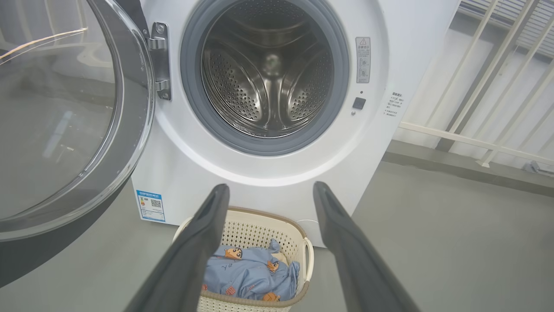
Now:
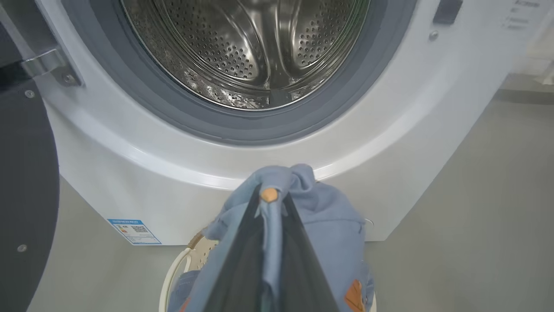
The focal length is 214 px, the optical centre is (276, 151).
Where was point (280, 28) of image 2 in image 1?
[282, 93]
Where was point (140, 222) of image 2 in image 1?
[160, 196]
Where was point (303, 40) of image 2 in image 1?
[295, 102]
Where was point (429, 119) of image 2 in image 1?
[352, 156]
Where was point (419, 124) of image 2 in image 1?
[347, 158]
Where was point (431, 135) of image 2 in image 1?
[355, 166]
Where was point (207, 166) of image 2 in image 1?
[220, 163]
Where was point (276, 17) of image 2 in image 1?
[280, 86]
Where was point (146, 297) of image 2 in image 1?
[143, 260]
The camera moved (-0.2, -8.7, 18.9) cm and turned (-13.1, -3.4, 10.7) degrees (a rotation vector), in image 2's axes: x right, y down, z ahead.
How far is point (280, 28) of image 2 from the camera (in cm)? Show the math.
Match in image 1: (282, 93)
Lens distortion: small
Corrected for the turn = (282, 93) rotated by (13.1, 3.4, -10.7) degrees = (279, 35)
Disparity in y = 35 - 28 = 7 px, too small to triangulate
Depth ~ 48.0 cm
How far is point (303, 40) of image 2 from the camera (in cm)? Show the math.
Match in image 1: (295, 102)
Lens distortion: small
Corrected for the turn = (295, 102) rotated by (13.1, 3.4, -10.7) degrees = (295, 42)
Disparity in x = 295 - 303 = -8 px, too small to triangulate
Depth ~ 50.3 cm
